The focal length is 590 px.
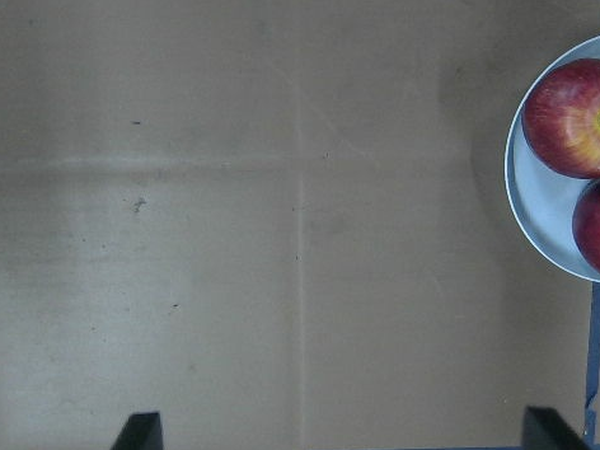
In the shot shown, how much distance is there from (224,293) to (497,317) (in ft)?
0.694

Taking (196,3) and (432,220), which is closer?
(196,3)

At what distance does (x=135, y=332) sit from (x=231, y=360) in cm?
7.7

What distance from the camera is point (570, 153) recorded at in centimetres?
37.3

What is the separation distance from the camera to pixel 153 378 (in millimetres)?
461

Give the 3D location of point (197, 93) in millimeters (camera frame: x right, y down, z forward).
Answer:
(-74, -96, 425)

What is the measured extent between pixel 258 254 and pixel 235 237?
0.86 inches

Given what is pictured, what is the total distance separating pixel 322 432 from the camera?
0.471 meters

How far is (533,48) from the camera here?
423 mm

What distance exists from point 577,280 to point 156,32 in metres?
0.366

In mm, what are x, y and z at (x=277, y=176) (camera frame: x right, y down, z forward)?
(-17, -36, 436)

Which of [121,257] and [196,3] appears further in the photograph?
[121,257]

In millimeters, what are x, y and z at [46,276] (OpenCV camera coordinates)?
(-192, 39, 445)

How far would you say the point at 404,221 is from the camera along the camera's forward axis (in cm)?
44.3

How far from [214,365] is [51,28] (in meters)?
0.277

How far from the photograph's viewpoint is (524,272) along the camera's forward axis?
0.451m

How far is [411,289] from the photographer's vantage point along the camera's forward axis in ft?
1.484

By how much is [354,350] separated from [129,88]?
0.260m

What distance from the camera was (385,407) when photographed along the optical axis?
1.534 feet

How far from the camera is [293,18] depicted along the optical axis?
417mm

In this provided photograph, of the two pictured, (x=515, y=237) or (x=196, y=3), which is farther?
(x=515, y=237)
